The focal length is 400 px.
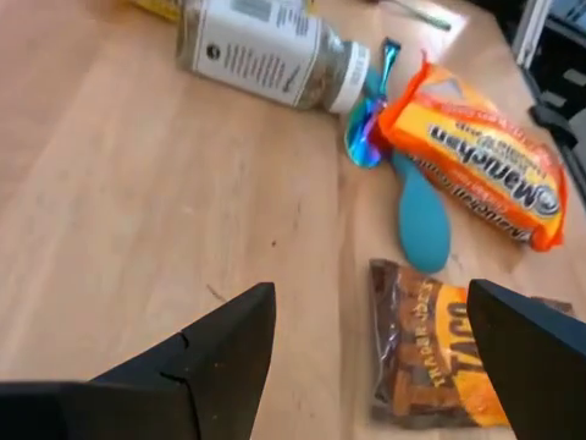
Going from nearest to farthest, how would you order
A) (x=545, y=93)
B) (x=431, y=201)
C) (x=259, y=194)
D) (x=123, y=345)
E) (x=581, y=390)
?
(x=581, y=390) < (x=123, y=345) < (x=259, y=194) < (x=431, y=201) < (x=545, y=93)

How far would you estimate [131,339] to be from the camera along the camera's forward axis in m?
0.15

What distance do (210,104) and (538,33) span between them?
1.404 ft

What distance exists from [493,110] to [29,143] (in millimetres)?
276

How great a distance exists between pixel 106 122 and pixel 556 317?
0.20 m

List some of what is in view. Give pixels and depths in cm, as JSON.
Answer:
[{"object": "teal spoon", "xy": [425, 220], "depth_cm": 22.1}]

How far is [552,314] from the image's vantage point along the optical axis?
7.6cm

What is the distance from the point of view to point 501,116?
0.878ft

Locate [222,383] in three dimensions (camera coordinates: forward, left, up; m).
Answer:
(0.071, 0.012, -0.029)

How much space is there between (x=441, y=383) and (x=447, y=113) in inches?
6.77

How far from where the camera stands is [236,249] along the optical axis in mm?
184

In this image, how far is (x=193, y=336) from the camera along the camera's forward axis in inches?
2.95

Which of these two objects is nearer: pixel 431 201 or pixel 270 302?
pixel 270 302

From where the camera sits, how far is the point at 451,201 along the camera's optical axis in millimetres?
256

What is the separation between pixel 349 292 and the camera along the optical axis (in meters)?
0.19

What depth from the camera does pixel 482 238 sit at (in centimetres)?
24.6

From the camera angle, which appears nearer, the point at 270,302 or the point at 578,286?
the point at 270,302

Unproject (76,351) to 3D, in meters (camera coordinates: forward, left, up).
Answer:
(0.142, 0.074, -0.045)
